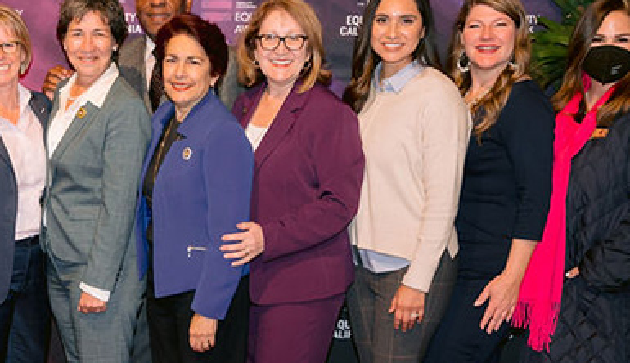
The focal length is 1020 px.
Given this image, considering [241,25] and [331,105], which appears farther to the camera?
[241,25]

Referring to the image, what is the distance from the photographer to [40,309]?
145 inches

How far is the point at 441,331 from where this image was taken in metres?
3.63

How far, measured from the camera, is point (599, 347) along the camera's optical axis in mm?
3556

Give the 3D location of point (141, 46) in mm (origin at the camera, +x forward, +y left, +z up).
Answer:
(4080, 696, 542)

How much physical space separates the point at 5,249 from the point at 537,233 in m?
1.80

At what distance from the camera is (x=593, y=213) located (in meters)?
3.56

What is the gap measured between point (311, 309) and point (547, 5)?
1.98 meters

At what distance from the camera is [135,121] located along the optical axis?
135 inches

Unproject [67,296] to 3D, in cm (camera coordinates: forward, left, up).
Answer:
(354, 88, -41)

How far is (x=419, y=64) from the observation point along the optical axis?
354 cm

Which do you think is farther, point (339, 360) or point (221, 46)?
point (339, 360)

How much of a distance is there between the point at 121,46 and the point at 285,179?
104 cm

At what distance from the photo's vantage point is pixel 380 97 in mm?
3536

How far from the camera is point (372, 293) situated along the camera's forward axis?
3576 millimetres

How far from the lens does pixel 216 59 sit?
3362 millimetres

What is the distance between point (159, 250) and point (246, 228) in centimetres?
31

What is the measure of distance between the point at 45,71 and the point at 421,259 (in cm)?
189

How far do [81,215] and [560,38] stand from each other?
2.01 meters

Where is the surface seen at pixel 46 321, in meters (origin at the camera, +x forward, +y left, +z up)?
(3.73, 1.01, -0.53)

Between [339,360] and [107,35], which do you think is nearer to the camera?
[107,35]
